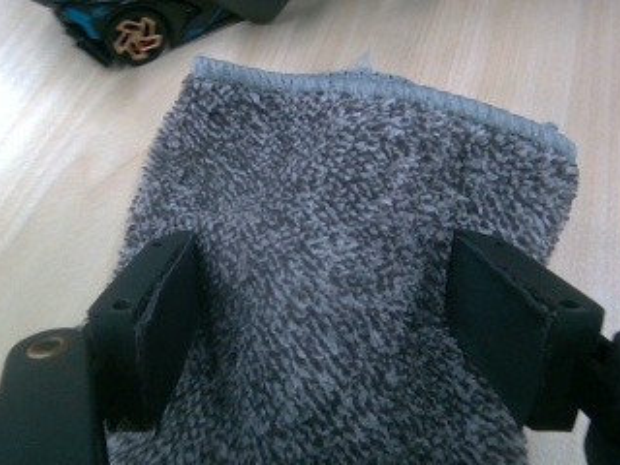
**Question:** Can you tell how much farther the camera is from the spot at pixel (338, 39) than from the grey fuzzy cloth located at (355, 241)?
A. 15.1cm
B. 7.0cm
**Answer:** B

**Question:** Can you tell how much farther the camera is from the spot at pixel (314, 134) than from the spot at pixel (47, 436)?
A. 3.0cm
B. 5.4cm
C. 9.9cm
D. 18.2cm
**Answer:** B

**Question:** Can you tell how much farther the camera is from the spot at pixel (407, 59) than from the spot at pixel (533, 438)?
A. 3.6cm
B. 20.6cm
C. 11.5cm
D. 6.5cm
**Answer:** D

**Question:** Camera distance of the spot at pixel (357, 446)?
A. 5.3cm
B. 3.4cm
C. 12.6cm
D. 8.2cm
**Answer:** D

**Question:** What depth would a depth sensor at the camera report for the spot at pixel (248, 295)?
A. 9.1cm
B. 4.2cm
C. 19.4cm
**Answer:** A

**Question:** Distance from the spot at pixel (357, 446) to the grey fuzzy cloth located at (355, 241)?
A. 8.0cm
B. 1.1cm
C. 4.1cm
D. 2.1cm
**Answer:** C

